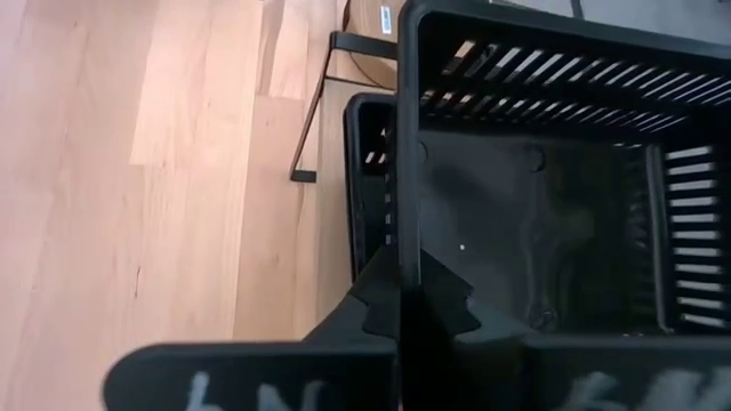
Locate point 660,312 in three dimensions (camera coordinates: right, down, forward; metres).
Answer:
(0.144, 0.051, 0.177)

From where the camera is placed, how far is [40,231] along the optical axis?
0.278 metres

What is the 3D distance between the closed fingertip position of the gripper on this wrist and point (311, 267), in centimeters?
23.7

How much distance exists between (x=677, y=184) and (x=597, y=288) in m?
0.070

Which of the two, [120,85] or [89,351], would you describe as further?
[120,85]

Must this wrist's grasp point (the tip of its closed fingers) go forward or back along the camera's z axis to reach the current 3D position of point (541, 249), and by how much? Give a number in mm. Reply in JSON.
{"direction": "forward", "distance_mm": 58}

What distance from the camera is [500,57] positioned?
0.123 metres

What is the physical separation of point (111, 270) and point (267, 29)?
0.271 metres

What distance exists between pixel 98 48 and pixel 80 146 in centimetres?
9.5

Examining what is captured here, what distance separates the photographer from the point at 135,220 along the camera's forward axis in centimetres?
30.1

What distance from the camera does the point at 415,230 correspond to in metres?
0.087

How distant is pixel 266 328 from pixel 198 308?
0.188 ft

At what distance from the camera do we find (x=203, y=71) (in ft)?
1.153

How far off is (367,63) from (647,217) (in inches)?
10.88

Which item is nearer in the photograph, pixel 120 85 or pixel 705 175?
pixel 705 175

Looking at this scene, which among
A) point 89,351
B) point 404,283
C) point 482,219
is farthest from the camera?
point 89,351

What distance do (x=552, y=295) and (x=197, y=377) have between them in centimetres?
16.6

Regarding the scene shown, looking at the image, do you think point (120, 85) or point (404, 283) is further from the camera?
point (120, 85)

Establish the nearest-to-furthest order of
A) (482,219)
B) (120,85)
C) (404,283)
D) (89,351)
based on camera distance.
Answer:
1. (404,283)
2. (482,219)
3. (89,351)
4. (120,85)

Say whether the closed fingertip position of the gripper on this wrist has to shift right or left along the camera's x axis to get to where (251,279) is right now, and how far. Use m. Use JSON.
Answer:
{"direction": "left", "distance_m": 0.105}

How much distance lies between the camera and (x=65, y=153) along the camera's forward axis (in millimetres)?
297

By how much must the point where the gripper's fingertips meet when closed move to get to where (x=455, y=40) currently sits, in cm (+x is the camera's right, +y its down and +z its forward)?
(1.8, -6.9, 0.4)

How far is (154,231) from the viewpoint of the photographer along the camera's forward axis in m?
0.303

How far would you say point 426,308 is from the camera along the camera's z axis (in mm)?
75

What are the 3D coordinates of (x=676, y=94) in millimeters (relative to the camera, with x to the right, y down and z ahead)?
(125, -44, 146)

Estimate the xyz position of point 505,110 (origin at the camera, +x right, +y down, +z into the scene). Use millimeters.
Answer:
(61, -41, 158)

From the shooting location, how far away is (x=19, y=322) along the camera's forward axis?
26.1cm
